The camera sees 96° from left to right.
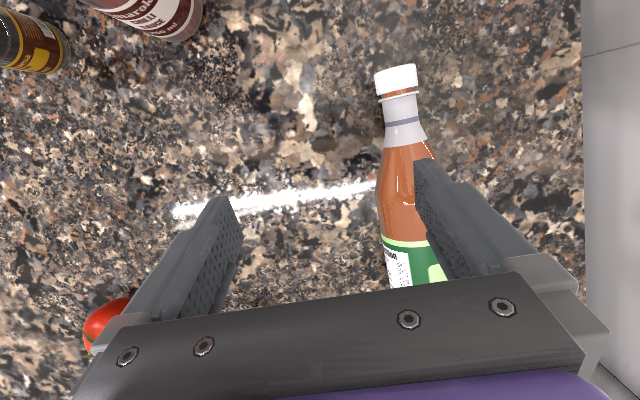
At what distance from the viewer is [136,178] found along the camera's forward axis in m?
0.285

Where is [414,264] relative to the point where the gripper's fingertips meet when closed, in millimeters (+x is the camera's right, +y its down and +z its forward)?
(74, 51, 78)

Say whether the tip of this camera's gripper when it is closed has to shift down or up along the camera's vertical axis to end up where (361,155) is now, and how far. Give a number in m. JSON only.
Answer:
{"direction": "up", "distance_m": 0.042}

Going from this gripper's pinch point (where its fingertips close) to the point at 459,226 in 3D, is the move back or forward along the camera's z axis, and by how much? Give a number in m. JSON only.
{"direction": "back", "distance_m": 0.060}

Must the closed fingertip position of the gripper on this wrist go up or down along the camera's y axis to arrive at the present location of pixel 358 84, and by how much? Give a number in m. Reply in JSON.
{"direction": "up", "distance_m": 0.101}

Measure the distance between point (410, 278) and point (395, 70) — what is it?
0.528 feet

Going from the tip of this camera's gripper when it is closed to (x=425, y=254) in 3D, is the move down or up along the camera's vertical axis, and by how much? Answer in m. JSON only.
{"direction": "down", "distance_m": 0.042}

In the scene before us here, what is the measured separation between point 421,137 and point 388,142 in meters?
0.025

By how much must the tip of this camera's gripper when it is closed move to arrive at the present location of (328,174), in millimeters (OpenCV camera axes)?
(7, -25, 122)

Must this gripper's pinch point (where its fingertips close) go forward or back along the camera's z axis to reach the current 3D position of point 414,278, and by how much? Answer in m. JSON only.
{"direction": "forward", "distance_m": 0.083}

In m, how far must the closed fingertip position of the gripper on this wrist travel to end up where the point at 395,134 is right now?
0.103

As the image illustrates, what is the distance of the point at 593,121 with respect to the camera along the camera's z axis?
0.323 metres

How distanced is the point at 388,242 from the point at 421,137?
88mm

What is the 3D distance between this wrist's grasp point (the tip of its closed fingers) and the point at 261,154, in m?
0.139

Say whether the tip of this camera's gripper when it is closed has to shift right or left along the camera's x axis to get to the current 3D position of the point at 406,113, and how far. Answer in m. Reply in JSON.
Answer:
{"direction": "right", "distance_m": 0.063}

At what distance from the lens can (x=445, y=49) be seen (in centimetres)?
24.4

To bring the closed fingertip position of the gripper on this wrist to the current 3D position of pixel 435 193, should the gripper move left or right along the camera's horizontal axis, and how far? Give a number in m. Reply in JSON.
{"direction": "right", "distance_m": 0.044}

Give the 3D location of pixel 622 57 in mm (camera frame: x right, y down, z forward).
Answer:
(288, -136, 277)

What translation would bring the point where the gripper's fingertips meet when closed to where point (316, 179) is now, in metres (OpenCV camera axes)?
(-0.005, -0.020, 0.124)

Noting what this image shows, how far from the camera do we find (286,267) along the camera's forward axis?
304mm
